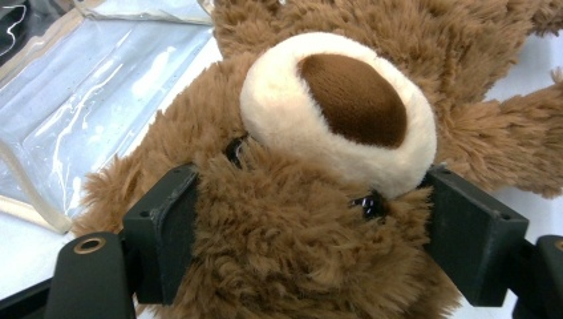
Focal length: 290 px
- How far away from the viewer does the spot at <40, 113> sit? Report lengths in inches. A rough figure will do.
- It's 11 in away.
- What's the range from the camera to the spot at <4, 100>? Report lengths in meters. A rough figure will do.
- Close to 0.30 m.
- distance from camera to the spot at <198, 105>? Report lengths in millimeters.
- I'd say 99 mm.
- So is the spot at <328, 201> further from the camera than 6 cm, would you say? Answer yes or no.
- Yes.
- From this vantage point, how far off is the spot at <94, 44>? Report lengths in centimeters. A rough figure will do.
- Maybe 33 cm.
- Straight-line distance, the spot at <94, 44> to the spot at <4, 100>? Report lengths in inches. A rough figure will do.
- I'd say 4 in.
